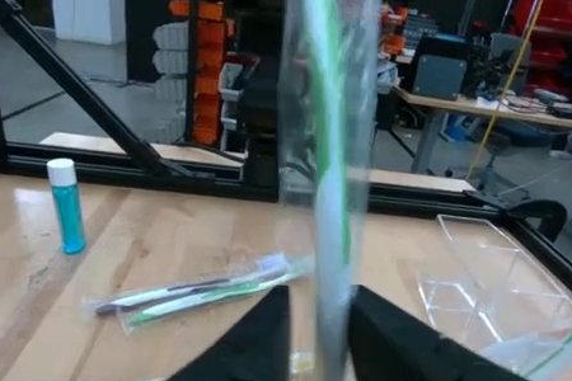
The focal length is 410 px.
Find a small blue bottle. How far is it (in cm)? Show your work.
Position in the image: (60, 165)
Edges: (59, 159), (74, 252)
Size in pixels = sqrt((74 - 59)^2 + (252 - 159)^2) = 94 px
Physical size: about 9.3 cm
Distance from the camera = focal length * physical size / size in pixels = 410 * 9.3 / 94 = 40.6 cm
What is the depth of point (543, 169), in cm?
339.0
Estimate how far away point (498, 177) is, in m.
3.08
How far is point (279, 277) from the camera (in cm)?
40.8
